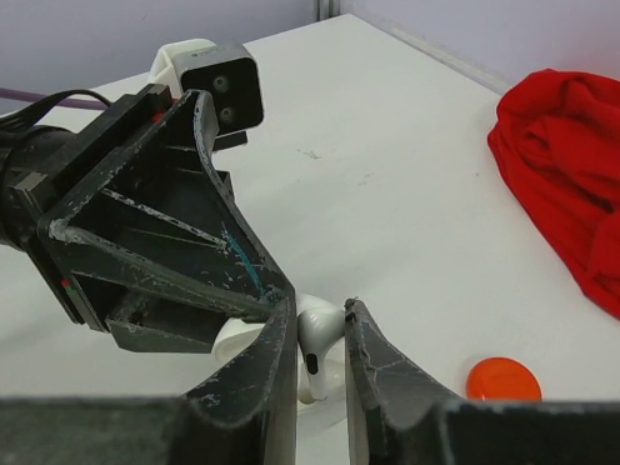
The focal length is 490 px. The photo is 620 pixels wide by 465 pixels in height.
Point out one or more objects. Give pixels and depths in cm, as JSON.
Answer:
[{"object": "white table", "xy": [406, 201], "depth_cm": 46.7}, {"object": "crumpled red cloth", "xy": [611, 190], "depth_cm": 38.5}, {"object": "orange-red disc", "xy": [504, 380], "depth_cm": 31.3}, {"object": "small white comma-shaped earbud", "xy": [319, 324], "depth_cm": 13.7}]

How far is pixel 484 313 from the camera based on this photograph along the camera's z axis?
375mm

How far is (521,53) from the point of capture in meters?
0.561

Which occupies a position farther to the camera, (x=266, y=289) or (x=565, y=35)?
(x=565, y=35)

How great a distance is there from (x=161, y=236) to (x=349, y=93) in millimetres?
475

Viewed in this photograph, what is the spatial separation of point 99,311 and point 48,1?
1.758 feet

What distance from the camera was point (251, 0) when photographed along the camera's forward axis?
721 mm

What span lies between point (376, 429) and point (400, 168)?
46.2 centimetres

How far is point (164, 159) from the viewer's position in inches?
7.85

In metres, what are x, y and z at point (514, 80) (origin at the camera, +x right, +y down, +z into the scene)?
(0.247, -0.183, 0.585)

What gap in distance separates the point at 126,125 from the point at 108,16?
0.506 m

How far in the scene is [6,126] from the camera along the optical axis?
0.717 ft

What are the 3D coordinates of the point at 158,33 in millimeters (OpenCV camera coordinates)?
(-203, -267, 671)

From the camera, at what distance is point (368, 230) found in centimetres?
43.9

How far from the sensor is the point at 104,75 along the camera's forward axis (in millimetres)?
664

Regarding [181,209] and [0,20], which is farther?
[0,20]

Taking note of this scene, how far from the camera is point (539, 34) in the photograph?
534 mm
